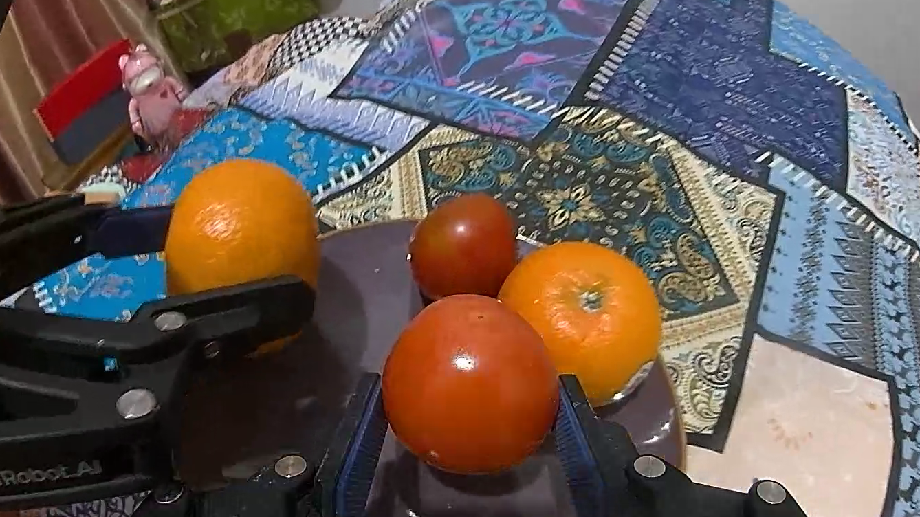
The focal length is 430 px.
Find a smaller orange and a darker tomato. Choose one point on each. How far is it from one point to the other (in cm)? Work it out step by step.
Smaller orange: at (581, 319), depth: about 13.8 cm
Darker tomato: at (463, 245), depth: about 16.2 cm
Difference across the image: about 4.7 cm
Depth difference = 16.2 - 13.8 = 2.4 cm
Distance = sqrt(difference across the image^2 + depth difference^2) = sqrt(4.7^2 + 2.4^2) = 5.3 cm
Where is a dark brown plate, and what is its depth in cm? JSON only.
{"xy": [311, 351], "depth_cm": 16.7}
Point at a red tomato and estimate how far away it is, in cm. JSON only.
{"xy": [472, 381], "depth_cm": 9.4}
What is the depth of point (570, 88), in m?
0.277
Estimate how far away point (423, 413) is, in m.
0.095
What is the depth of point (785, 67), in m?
0.259
